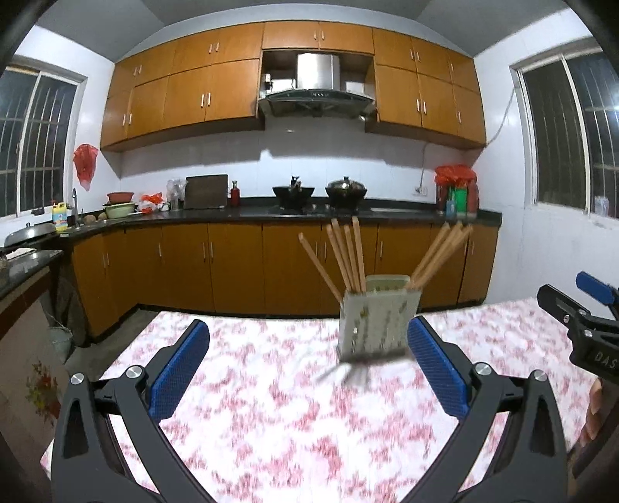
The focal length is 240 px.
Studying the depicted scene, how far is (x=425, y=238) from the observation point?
5.071 ft

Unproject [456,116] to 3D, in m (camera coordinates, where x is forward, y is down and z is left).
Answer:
(1.515, -1.154, -1.267)

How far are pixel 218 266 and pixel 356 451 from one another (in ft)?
4.90

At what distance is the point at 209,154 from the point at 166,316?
180.2cm

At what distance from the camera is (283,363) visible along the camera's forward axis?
0.38 meters

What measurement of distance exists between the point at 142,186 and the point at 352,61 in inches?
89.26

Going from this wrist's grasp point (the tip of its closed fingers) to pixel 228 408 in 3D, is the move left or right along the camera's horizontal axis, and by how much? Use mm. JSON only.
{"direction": "left", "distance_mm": 115}

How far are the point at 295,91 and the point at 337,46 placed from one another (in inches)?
24.08

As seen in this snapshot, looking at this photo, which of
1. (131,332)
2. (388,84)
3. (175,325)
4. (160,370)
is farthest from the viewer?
(388,84)

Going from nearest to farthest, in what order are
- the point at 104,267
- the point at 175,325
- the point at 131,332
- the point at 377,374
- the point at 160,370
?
the point at 160,370 < the point at 377,374 < the point at 175,325 < the point at 104,267 < the point at 131,332

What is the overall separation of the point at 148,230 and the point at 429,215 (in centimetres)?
213.9

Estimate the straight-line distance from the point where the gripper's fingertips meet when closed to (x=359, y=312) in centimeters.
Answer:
24.9

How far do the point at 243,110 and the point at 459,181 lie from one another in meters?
1.88

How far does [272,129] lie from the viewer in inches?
73.20

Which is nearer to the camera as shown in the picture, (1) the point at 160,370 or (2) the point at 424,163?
(1) the point at 160,370

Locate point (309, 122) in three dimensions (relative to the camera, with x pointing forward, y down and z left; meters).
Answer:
(1.855, -1.113, -0.007)

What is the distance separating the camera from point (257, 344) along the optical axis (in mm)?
435

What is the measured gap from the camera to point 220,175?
190.1 cm

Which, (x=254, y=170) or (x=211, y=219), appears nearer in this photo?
(x=211, y=219)

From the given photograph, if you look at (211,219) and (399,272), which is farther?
(399,272)

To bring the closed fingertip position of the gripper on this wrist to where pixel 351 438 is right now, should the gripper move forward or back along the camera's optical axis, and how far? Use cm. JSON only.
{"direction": "forward", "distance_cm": 10.1}

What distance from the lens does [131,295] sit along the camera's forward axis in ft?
4.98

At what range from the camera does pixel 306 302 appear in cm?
162.7

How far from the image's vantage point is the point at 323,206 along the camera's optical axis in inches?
70.85

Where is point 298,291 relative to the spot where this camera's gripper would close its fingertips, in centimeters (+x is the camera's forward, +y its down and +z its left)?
(147.5, 24.0, 6.7)

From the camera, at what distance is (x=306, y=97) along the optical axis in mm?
1418

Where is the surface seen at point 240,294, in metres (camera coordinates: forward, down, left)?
(1.595, 0.301, 0.477)
